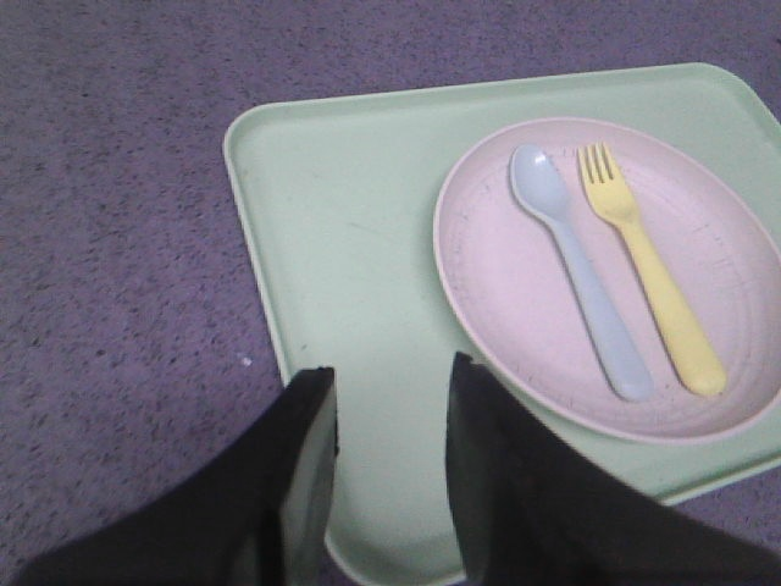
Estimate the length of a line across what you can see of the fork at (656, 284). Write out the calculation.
Physical size ~ 16.0 cm
Edge pixels: (585, 146), (712, 394)
Size in the image = sqrt((712 - 585)**2 + (394 - 146)**2) = 279 px
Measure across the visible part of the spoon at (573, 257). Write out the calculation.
Physical size ~ 15.6 cm
Edge pixels: (518, 148), (646, 398)
Size in the image = sqrt((646 - 518)**2 + (398 - 148)**2) = 281 px
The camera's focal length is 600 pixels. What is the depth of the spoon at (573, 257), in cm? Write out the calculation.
Depth = focal length * physical size / size in the image = 600 * 15.6 / 281 = 33.3 cm
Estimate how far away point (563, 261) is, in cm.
33.4
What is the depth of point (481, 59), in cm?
42.3
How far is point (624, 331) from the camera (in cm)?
30.9
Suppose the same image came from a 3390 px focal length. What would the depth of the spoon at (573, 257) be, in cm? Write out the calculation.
Depth = focal length * physical size / size in the image = 3390 * 15.6 / 281 = 188.2 cm
